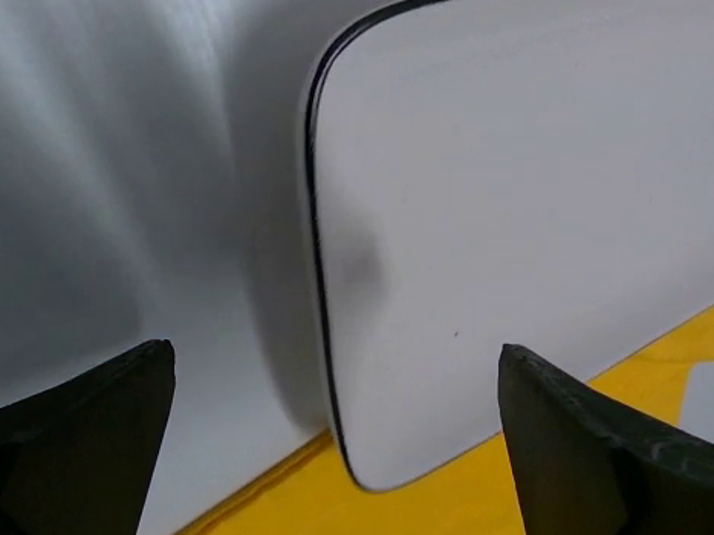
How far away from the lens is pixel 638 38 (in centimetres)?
20.6

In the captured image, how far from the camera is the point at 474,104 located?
0.183 metres

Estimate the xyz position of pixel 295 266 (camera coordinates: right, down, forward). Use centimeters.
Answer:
(-1.8, 0.0, 17.5)

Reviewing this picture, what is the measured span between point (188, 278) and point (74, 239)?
31 millimetres

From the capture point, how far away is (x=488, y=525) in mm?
329

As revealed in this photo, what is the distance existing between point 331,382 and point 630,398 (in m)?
0.244

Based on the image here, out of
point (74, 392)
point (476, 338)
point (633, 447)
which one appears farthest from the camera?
point (476, 338)

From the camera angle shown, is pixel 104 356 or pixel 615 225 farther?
pixel 615 225

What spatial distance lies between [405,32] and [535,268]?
11.8 cm

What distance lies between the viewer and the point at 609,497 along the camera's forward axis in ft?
0.260

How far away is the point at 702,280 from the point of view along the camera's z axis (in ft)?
0.950

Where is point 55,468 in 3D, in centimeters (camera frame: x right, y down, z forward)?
(-4.6, 3.1, 9.0)

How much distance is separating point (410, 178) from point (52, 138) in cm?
9.8

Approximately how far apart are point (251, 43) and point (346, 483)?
0.559 ft

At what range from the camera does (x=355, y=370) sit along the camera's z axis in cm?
20.2

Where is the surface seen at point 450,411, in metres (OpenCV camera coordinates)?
(0.035, 0.054, 0.224)

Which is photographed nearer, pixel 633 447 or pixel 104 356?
pixel 633 447

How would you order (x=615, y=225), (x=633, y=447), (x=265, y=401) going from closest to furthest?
(x=633, y=447) → (x=265, y=401) → (x=615, y=225)

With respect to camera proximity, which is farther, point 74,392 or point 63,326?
point 63,326

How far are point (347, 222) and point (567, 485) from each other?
0.336 feet

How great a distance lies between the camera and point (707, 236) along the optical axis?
283 millimetres

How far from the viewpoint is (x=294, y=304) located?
0.182 metres

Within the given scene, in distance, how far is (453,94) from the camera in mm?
177
